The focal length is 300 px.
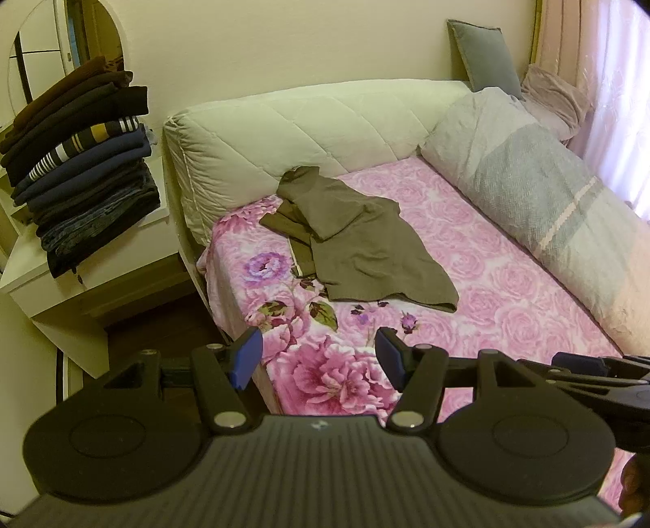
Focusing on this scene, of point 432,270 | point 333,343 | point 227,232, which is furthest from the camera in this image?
point 227,232

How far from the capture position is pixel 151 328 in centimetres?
112.3

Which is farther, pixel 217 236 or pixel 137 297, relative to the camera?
pixel 137 297

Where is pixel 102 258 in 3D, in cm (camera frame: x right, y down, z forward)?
(-51.5, -0.3, 60.1)

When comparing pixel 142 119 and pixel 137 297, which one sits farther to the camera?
pixel 137 297

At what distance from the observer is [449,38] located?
37.95 inches

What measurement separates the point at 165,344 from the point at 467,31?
1825 mm

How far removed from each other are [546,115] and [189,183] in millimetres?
1615

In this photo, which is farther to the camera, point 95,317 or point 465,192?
point 95,317

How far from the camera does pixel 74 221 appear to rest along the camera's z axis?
50.3 centimetres

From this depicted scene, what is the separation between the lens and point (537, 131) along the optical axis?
78.7cm

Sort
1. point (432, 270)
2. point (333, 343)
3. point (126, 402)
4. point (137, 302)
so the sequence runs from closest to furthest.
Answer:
point (126, 402)
point (333, 343)
point (432, 270)
point (137, 302)

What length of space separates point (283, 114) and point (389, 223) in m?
0.425

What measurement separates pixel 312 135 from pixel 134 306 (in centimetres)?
98.5

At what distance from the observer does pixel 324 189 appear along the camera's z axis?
0.801 m

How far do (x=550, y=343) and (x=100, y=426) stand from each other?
2.417 feet

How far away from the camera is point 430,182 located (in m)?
0.916

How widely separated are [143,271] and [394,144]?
0.981m

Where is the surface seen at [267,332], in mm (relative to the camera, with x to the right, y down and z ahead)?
(-94, 136, 556)

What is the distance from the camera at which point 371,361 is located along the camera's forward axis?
1.680ft

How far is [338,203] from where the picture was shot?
74.7cm

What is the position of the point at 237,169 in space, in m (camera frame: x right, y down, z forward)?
(-0.218, -0.248, 0.789)

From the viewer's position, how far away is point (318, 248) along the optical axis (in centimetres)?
68.9
